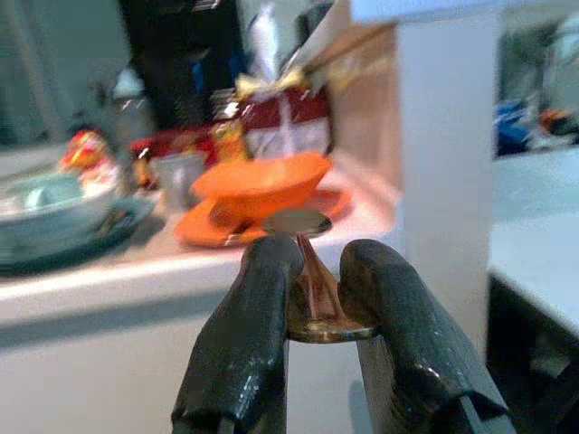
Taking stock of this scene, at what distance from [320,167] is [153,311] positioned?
269mm

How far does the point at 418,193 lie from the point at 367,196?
0.111 m

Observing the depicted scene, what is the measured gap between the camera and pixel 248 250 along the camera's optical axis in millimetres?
87

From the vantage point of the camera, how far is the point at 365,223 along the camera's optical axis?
412 millimetres

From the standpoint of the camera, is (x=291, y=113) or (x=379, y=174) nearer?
(x=379, y=174)

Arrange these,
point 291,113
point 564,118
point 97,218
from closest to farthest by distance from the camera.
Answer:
point 97,218 → point 291,113 → point 564,118

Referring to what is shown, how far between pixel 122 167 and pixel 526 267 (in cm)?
71.1

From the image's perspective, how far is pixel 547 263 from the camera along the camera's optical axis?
0.428 meters

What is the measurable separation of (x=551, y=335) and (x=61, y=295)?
49.1 centimetres

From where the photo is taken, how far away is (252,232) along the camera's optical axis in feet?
1.391

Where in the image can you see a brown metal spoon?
(298, 223)

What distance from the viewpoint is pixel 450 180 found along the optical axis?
0.368m

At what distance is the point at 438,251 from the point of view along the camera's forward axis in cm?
39.2

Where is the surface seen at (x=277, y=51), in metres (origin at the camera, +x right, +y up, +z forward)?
(-0.036, 0.394, 0.869)

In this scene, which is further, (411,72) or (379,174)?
(379,174)

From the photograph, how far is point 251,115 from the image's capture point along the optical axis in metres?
0.684

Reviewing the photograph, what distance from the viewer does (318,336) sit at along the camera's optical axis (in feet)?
0.243

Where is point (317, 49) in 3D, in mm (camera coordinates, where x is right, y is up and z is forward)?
(36, 248, 541)
